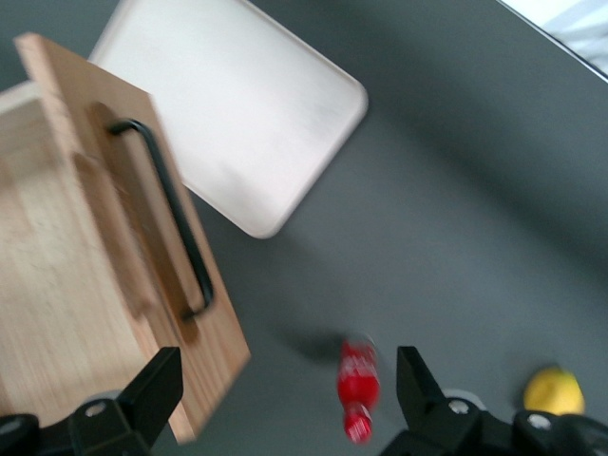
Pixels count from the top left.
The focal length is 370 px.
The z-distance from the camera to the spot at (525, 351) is 0.527 m.
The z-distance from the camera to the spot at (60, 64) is 0.243 m.
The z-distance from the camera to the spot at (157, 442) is 0.630 m.
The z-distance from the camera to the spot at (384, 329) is 0.551 m.
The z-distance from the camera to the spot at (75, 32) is 0.561 m.
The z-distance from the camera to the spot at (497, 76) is 0.490 m.
